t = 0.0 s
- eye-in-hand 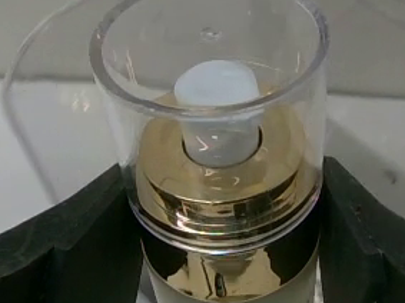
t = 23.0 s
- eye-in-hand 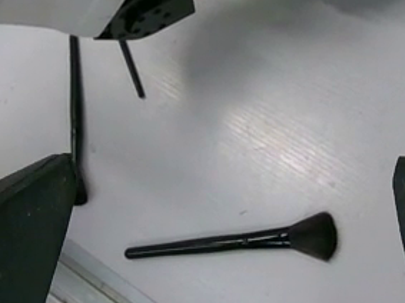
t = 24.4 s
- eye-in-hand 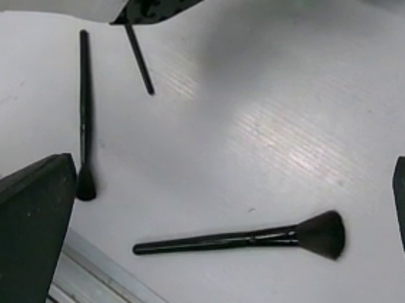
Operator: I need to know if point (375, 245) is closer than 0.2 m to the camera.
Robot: no
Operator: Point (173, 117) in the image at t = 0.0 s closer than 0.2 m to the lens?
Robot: yes
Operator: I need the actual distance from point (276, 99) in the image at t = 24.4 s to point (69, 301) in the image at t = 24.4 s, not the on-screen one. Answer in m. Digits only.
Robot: 0.273
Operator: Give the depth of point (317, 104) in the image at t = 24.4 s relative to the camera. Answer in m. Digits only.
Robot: 0.498
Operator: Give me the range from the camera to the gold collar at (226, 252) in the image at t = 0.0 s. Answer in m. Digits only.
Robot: 0.117
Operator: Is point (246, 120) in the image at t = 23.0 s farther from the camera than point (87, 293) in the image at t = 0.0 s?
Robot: yes
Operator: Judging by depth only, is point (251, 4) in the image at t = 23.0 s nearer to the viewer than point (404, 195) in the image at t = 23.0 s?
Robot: no
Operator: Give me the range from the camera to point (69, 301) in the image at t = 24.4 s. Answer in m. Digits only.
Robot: 0.557
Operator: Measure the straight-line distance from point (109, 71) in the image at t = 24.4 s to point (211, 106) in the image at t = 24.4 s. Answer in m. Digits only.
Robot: 0.116
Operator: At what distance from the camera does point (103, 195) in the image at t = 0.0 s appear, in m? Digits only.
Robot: 0.115
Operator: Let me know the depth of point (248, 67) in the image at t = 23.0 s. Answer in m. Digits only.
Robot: 0.524
